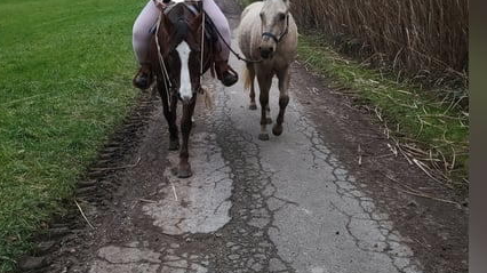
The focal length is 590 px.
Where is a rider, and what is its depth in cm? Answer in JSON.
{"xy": [148, 25], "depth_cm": 493.8}
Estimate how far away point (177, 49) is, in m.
4.45
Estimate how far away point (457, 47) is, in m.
5.90
